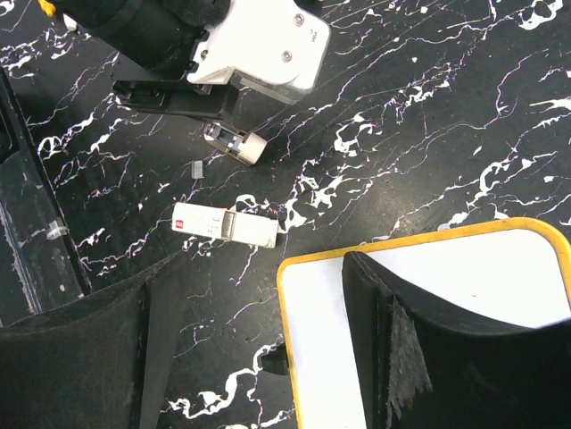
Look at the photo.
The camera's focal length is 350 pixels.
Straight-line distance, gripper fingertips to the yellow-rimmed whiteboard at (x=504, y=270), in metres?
0.12 metres, roughly.
